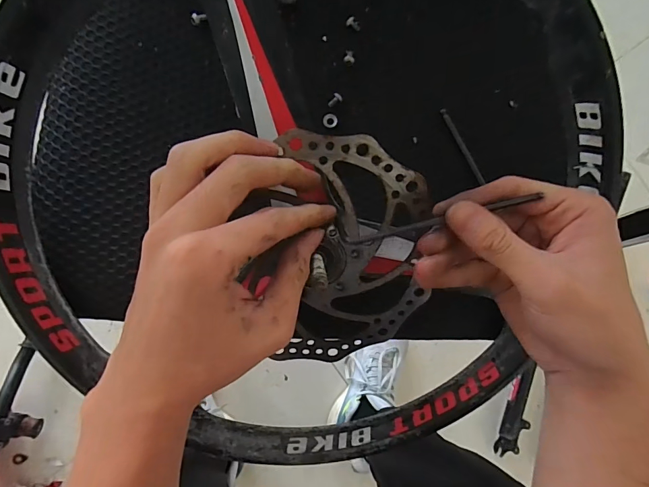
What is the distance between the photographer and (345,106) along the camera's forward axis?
33.9 cm

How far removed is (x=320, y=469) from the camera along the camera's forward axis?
754 millimetres

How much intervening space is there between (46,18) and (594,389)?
34.6 centimetres

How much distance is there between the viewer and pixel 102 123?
295 millimetres

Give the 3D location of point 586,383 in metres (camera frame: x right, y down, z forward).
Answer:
(0.138, 0.074, 0.215)

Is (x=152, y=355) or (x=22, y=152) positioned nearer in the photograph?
(x=152, y=355)

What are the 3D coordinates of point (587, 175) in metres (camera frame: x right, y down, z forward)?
(0.177, -0.046, 0.276)

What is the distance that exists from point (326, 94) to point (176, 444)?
27.5 cm

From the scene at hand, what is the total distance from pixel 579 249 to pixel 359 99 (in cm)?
21.3

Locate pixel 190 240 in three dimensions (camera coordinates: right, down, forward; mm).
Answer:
(-56, -1, 164)

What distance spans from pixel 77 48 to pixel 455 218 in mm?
306

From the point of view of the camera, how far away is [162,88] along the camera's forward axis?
304 mm

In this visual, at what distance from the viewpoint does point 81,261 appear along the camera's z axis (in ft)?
0.933

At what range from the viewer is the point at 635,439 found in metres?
0.208

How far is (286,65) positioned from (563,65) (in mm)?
167

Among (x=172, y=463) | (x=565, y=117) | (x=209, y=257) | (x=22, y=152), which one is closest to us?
(x=209, y=257)

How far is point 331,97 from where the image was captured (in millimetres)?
334

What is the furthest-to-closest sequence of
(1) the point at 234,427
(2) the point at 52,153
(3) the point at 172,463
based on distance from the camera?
1. (1) the point at 234,427
2. (2) the point at 52,153
3. (3) the point at 172,463

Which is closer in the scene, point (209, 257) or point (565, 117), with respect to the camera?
point (209, 257)

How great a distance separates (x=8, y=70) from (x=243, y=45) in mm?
128

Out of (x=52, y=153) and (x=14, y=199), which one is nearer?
(x=14, y=199)

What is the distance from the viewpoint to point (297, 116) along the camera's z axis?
9.51 inches

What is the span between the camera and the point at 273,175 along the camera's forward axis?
200 mm
